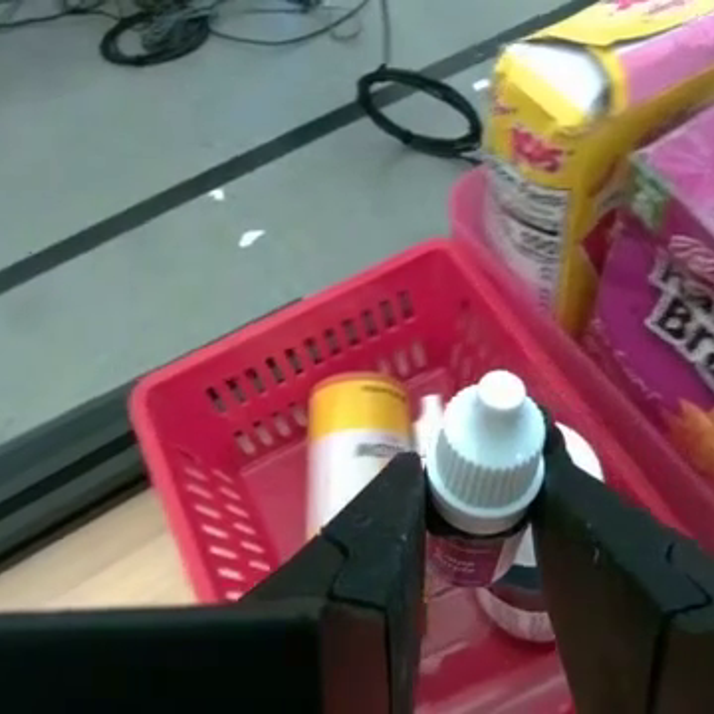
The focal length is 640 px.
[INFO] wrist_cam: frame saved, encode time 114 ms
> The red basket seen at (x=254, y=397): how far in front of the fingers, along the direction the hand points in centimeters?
9.7 centimeters
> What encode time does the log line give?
The log line gives an encode time of 114 ms.
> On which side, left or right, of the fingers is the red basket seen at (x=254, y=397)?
Left
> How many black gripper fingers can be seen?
Two
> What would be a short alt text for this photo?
Gripper holding a small bottle above a red basket
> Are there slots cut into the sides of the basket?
Yes, there are.
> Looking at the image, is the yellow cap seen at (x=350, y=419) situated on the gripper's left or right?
Left
